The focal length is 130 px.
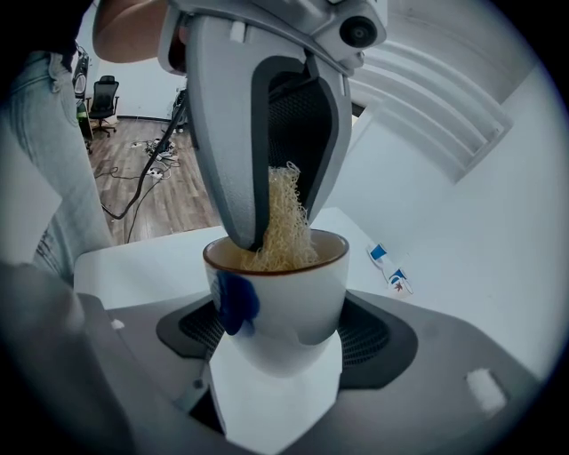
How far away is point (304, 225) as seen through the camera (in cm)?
7.0

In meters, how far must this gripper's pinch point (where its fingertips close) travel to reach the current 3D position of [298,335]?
0.06

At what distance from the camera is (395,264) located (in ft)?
2.60

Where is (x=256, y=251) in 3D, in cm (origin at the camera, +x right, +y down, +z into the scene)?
(-1.3, 1.4, 6.4)

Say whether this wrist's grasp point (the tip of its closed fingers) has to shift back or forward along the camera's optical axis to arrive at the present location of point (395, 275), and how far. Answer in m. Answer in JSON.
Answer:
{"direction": "forward", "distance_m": 0.421}

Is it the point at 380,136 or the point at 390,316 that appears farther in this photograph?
the point at 380,136

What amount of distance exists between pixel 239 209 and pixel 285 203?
25 mm

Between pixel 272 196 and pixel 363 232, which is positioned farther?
pixel 363 232

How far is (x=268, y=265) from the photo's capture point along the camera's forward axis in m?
0.06

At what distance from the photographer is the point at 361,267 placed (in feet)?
1.67

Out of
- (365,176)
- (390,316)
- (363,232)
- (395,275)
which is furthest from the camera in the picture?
(365,176)

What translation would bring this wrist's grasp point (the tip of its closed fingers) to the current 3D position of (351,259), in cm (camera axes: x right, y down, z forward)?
(29.4, 10.3, 41.1)

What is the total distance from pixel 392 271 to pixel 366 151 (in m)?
1.06

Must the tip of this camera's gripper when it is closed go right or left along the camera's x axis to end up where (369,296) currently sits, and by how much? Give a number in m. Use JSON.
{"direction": "right", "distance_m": 0.053}

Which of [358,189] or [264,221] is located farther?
[358,189]

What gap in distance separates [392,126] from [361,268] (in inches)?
51.95

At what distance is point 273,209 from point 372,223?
4.435ft

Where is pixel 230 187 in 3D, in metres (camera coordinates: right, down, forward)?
(-0.018, -0.012, 0.043)

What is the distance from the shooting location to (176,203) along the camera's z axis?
1.18 metres

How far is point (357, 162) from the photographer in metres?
1.13

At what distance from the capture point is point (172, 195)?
4.026 feet

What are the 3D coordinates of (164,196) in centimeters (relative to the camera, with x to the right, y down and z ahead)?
(-129.2, -28.5, 115.8)

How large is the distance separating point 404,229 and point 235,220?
4.639 feet

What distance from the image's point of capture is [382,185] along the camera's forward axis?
1024mm

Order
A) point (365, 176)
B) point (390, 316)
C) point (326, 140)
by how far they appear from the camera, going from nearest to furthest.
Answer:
point (390, 316), point (326, 140), point (365, 176)

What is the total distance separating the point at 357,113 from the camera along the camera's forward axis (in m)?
1.17

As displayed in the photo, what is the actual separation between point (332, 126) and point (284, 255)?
73mm
